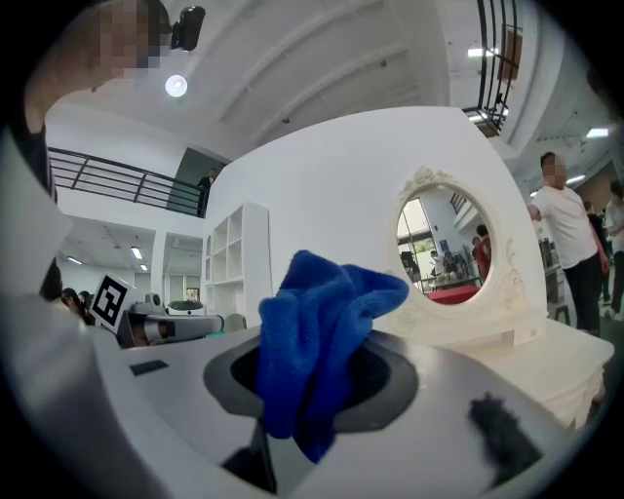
Check whether the distance from the camera to the surface at (x=269, y=138) exceeds 800 centimetres. Return JSON.
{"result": false}
Can you estimate how far the surface at (x=269, y=138) is from the blue cloth at (x=318, y=336)? Give it in centimeters. Return JSON.
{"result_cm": 551.0}
Distance, the surface at (x=381, y=254) to the surface at (x=259, y=275)? Give it in centimeters. Return JSON.
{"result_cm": 87.3}
Estimate depth: the blue cloth at (x=318, y=336). Give it in centimeters. Return JSON.
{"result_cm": 7.3}
I'd like the distance from the camera to the surface at (x=381, y=254). Give it in centimeters. Return JSON.
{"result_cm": 72.1}
What's the camera's distance to the surface at (x=259, y=275)? Give it in centimeters. Return JSON.
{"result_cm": 109.7}
the surface at (x=224, y=219) or the surface at (x=308, y=207) nearer to camera
Return JSON.
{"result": "surface at (x=308, y=207)"}
